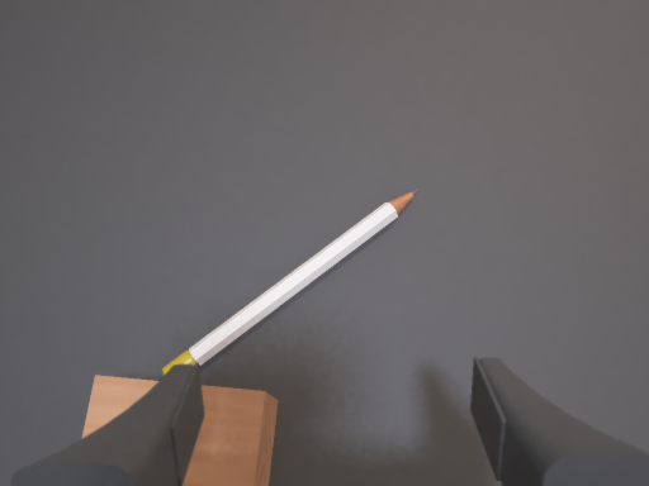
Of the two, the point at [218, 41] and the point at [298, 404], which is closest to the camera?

point at [298, 404]

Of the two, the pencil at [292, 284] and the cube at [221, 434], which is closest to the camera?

cube

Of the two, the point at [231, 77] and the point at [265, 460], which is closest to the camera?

point at [265, 460]

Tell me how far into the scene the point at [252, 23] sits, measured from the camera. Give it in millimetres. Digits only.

315

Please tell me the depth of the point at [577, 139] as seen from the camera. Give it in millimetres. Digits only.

293

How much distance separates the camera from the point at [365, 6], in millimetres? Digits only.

319

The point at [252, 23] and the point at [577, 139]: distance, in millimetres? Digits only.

179

